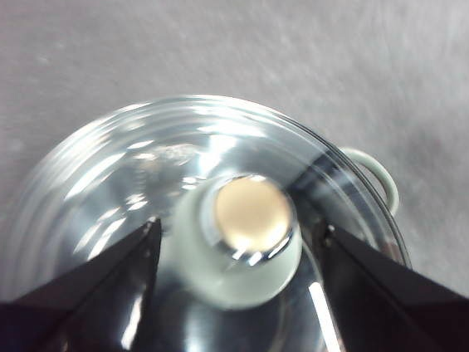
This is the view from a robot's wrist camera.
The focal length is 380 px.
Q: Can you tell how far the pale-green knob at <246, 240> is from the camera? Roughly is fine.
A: 17 cm.
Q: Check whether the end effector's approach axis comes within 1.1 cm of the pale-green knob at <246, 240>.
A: No.
